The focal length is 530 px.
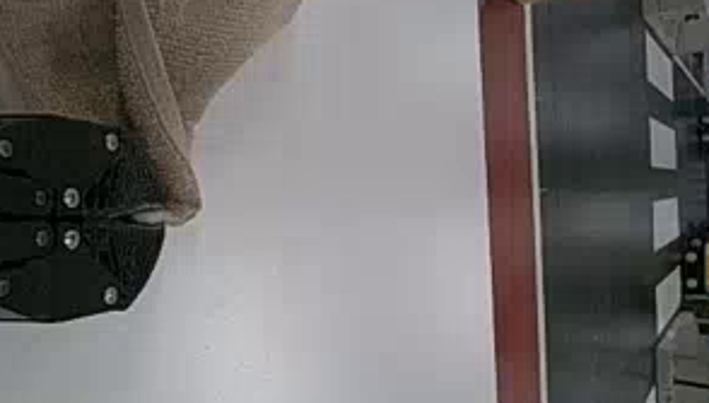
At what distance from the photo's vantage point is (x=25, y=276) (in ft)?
0.461

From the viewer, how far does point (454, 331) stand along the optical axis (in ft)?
1.352

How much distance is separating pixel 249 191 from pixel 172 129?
0.069 metres

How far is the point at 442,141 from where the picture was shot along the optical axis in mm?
408

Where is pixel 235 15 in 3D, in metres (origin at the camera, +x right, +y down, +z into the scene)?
(-0.046, -0.071, 0.201)

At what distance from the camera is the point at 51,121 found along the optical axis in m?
0.151

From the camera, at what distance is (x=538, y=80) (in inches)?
121.27

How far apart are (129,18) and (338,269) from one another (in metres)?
0.178

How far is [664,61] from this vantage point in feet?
22.789

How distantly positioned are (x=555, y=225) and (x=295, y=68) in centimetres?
319.3

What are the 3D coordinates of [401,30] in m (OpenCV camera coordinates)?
(0.032, -0.120, 0.371)

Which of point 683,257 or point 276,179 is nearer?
point 276,179

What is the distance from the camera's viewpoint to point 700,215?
9.456 m

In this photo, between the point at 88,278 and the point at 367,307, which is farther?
the point at 367,307

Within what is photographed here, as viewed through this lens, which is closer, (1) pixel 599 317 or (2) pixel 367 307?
(2) pixel 367 307

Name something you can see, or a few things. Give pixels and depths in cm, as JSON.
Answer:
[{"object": "towel", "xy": [49, 22], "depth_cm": 17.5}]

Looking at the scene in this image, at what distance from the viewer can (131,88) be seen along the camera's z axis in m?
0.183

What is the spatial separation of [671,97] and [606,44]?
3.611 metres
